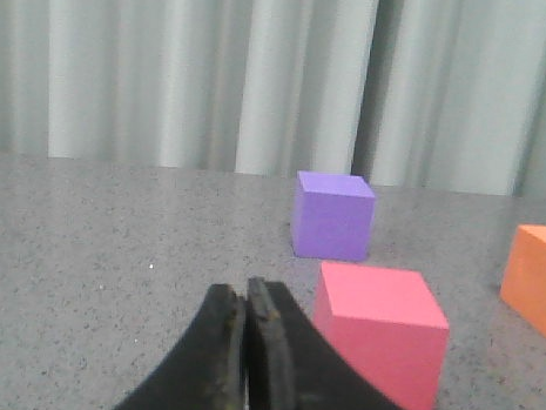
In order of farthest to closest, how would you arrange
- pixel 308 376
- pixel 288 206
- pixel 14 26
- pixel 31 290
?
pixel 14 26, pixel 288 206, pixel 31 290, pixel 308 376

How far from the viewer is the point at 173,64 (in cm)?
66.6

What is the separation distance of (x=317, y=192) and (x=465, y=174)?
13.71 inches

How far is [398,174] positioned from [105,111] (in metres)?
0.38

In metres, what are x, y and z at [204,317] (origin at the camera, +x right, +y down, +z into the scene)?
(-0.012, 0.020, 0.104)

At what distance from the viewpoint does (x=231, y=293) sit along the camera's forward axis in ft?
0.37

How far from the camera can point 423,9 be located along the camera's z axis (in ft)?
2.21

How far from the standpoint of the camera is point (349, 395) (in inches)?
3.04

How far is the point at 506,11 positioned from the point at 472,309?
0.41m

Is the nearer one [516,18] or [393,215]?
[393,215]

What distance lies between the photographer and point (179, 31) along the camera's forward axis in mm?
655

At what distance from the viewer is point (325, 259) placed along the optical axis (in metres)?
0.51

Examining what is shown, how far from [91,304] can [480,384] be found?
0.25 meters

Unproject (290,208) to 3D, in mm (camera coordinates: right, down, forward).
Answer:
(19, 4, 621)

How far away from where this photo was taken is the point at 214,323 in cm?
10.0

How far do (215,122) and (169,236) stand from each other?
255 mm

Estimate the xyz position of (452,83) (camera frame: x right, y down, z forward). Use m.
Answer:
(0.224, -0.151, 0.732)

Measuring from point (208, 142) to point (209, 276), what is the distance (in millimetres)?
320

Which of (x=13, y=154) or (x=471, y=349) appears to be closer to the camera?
(x=471, y=349)

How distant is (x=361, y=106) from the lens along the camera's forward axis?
718 millimetres

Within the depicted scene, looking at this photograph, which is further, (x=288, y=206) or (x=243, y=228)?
(x=288, y=206)

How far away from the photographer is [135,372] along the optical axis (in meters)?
0.33

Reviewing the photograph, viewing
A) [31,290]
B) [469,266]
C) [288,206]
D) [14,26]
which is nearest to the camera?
[31,290]
